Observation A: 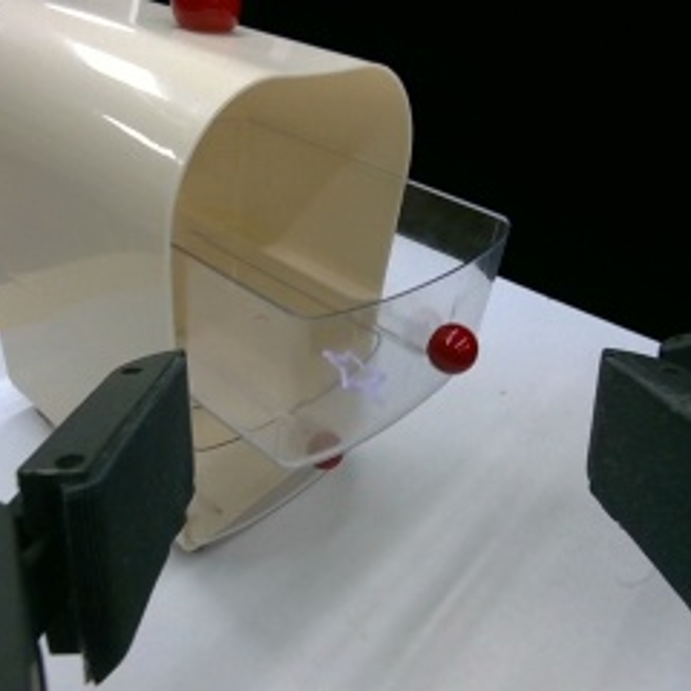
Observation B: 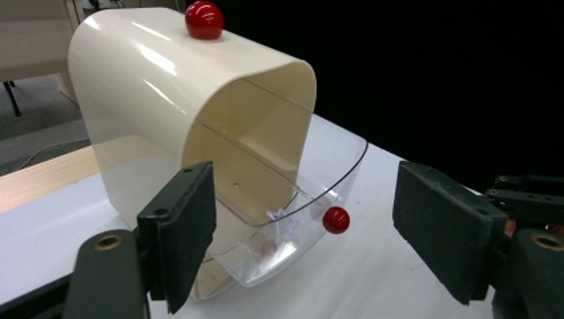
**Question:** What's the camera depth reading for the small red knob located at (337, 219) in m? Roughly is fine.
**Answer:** 0.18m.

